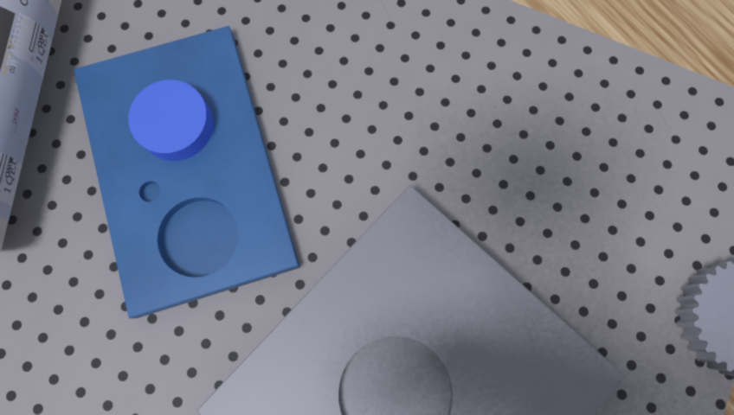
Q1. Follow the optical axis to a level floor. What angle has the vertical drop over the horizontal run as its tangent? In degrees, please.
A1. 78

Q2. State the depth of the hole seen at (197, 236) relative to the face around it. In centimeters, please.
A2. 0.8

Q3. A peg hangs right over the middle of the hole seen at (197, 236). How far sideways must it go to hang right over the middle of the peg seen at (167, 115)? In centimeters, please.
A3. 6.1

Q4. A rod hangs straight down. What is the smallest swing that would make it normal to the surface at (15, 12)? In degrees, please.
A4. 64

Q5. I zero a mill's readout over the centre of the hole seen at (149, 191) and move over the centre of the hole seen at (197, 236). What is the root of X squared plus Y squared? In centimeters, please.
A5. 3.5

